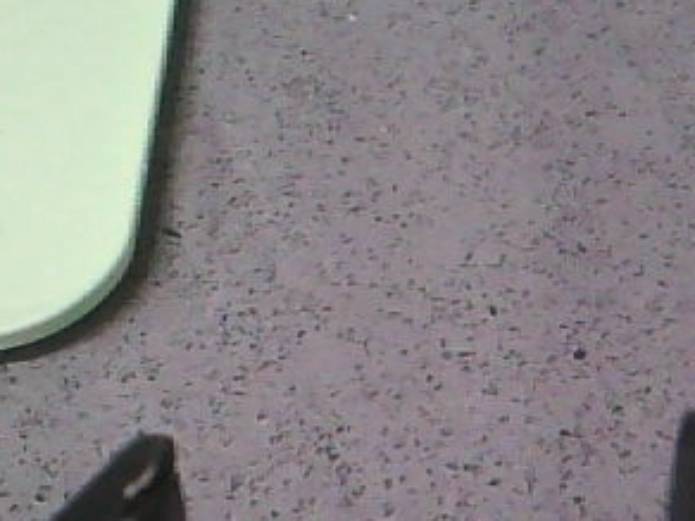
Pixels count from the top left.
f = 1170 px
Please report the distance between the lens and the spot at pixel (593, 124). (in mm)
356
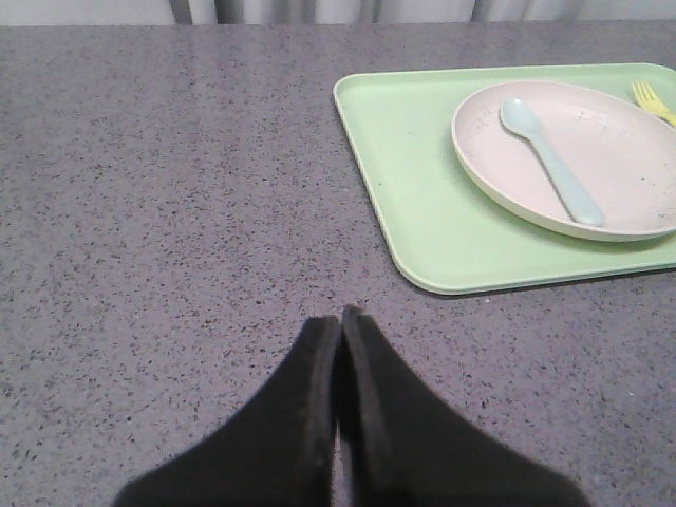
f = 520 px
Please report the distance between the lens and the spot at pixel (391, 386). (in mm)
86
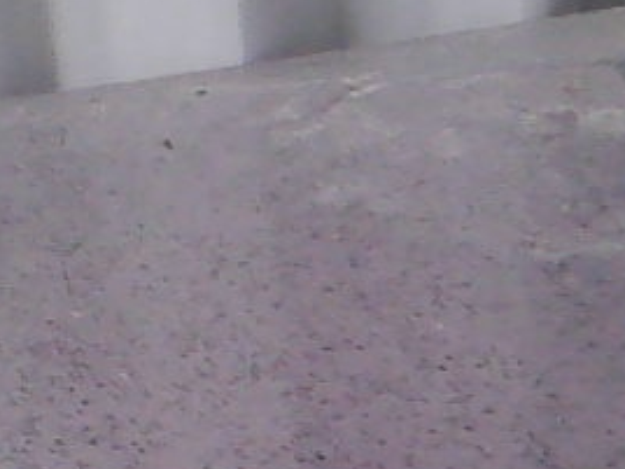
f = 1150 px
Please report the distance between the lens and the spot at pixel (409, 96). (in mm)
576
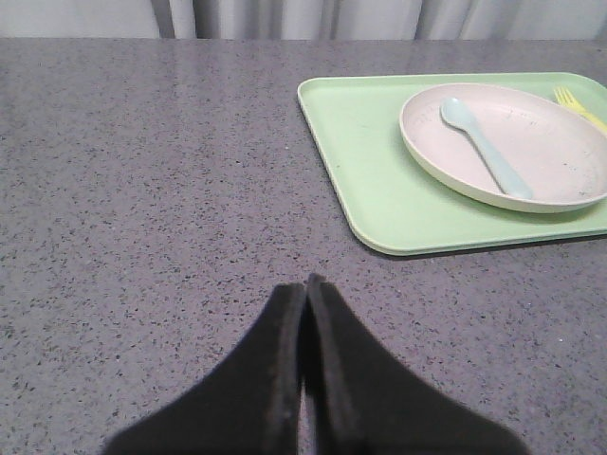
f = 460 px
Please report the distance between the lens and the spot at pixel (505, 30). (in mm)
700
